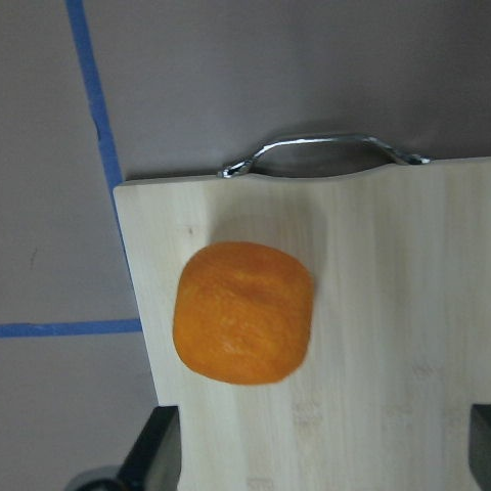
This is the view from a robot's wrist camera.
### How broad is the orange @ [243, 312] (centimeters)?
6.6 centimeters.

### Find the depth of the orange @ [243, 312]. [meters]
0.213 meters.

